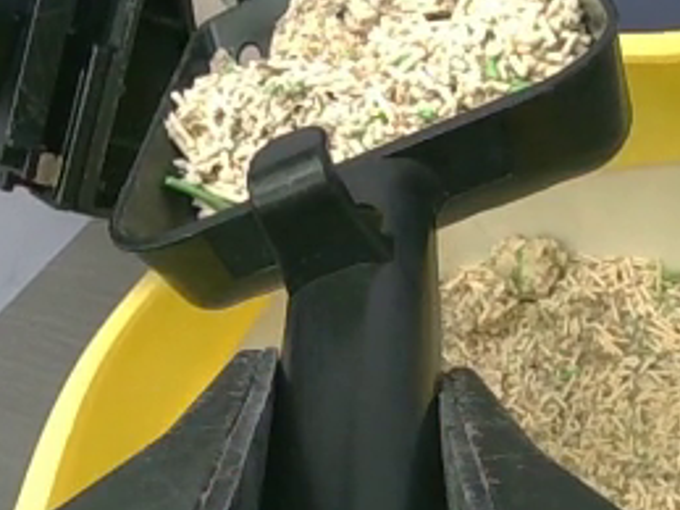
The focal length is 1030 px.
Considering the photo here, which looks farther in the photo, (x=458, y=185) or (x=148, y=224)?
(x=148, y=224)

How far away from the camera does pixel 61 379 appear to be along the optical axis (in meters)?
0.612

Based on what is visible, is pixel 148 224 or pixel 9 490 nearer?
pixel 148 224

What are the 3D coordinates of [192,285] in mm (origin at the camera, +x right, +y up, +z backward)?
(-27, -6, -191)

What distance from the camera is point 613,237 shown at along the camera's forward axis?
0.402 m

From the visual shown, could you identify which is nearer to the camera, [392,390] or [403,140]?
[392,390]

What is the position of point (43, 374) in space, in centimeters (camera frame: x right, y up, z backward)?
(-17.8, -7.2, -62.4)

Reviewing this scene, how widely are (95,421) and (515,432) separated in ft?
0.781

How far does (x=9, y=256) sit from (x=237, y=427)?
2.353 feet

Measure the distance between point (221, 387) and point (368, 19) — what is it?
12.7cm

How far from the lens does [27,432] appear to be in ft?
1.920

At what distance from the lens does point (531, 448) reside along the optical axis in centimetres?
10.8

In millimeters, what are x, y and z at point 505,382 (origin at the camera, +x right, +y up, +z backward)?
(65, -50, -401)

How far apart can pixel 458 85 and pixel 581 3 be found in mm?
29

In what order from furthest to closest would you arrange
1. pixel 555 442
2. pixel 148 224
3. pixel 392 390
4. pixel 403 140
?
pixel 555 442 → pixel 148 224 → pixel 403 140 → pixel 392 390

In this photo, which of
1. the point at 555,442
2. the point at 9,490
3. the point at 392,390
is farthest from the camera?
the point at 9,490

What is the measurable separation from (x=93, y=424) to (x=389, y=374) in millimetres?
219

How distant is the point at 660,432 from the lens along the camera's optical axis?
1.192 ft

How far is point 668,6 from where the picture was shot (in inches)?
13.53

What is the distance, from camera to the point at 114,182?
0.314m

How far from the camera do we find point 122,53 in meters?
0.298

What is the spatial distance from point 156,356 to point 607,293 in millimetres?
175

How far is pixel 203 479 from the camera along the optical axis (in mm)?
100
